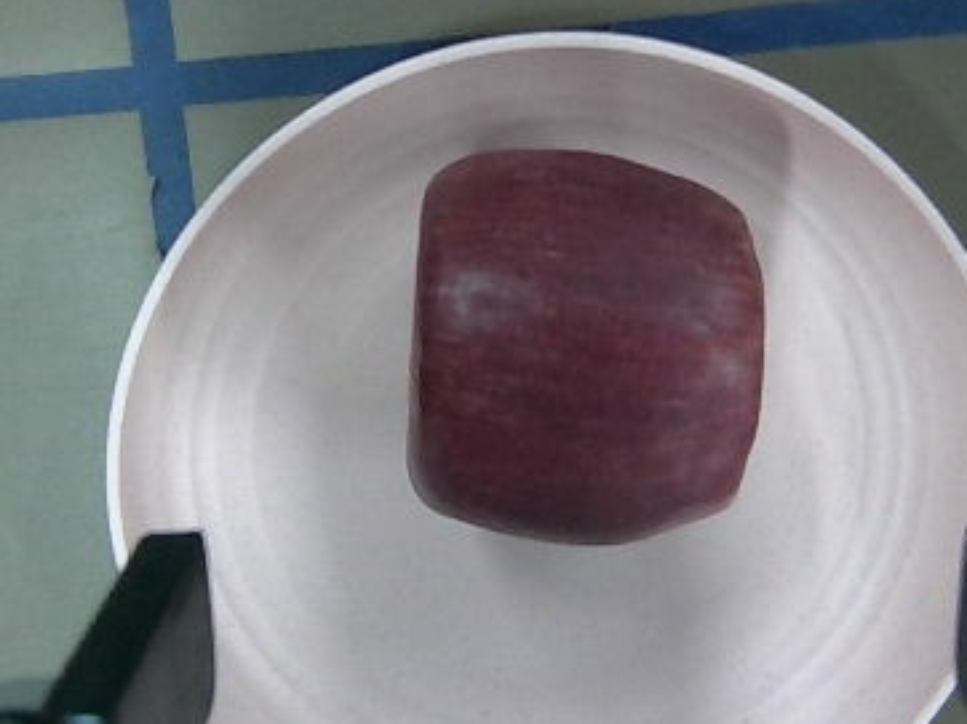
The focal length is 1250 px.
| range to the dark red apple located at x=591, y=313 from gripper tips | 5.9 centimeters |
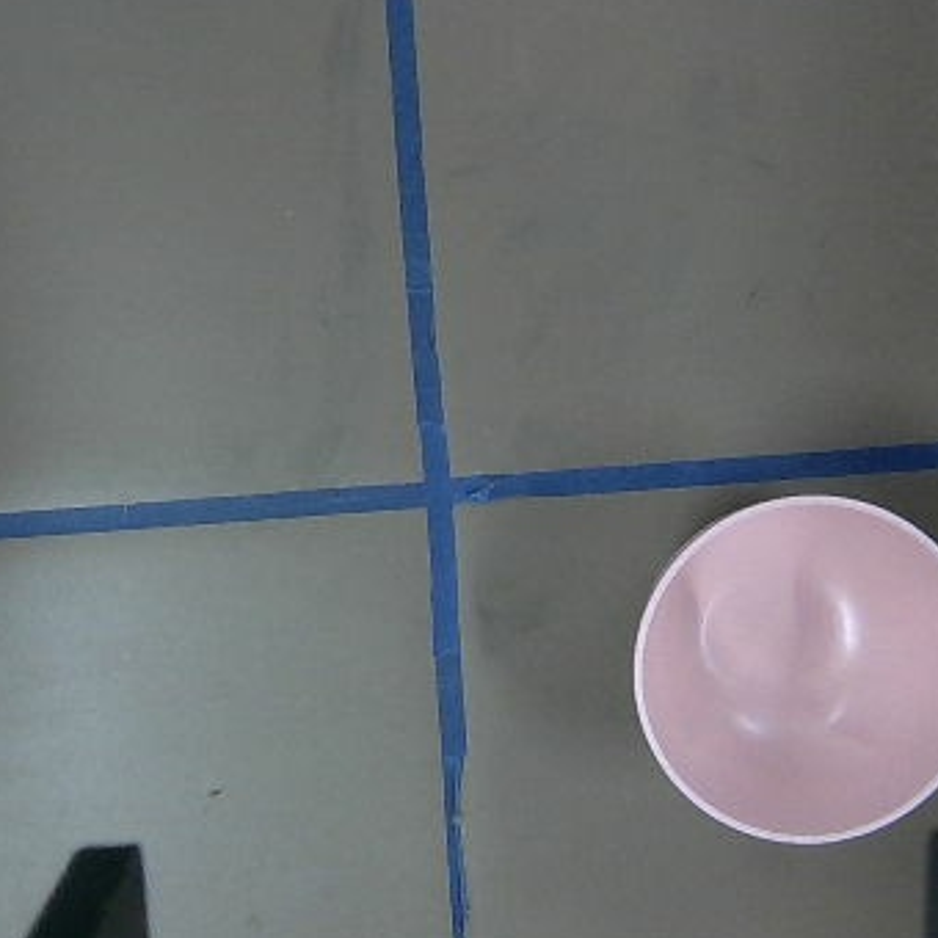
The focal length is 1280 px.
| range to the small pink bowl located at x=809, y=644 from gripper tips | 34.8 centimeters |
